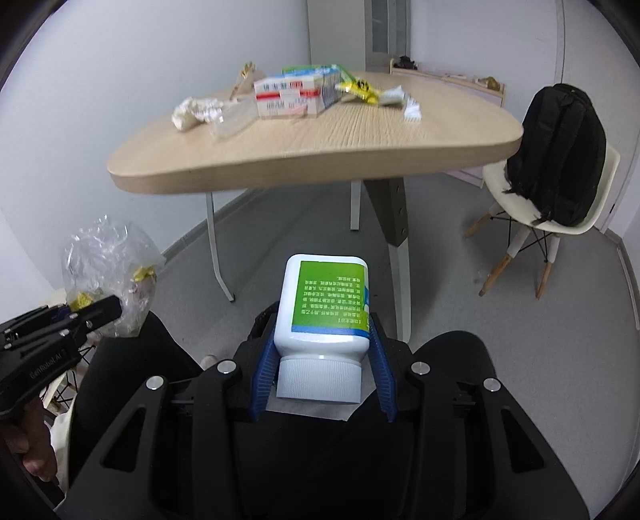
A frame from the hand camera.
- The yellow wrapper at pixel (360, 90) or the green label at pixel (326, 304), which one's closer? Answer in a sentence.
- The green label at pixel (326, 304) and the yellow wrapper at pixel (360, 90) differ in depth, and the closer of them is the green label.
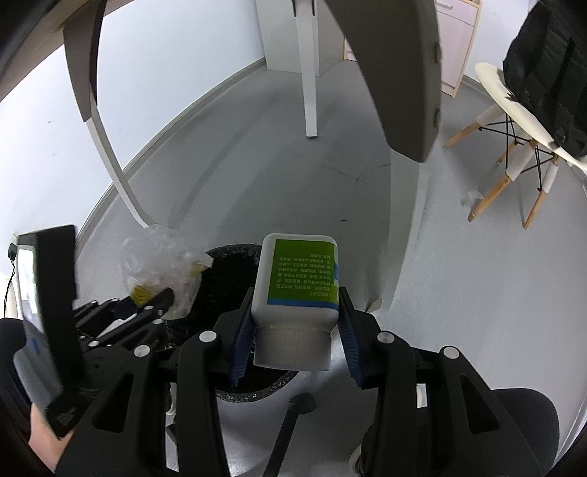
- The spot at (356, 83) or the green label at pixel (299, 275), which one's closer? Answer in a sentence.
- The green label at pixel (299, 275) and the spot at (356, 83) differ in depth, and the closer of them is the green label at pixel (299, 275).
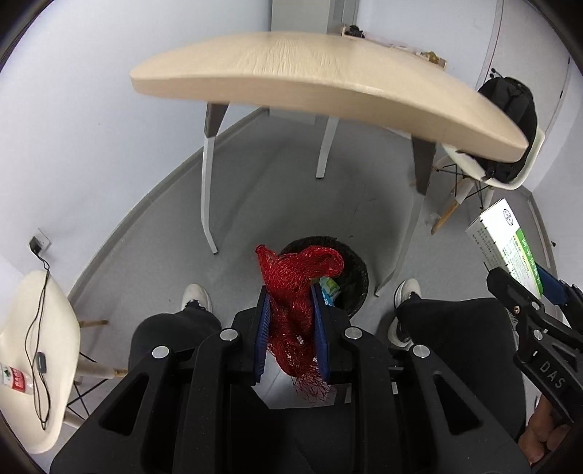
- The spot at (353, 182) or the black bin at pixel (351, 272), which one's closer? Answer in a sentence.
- The black bin at pixel (351, 272) and the spot at (353, 182) differ in depth, and the closer of them is the black bin at pixel (351, 272).
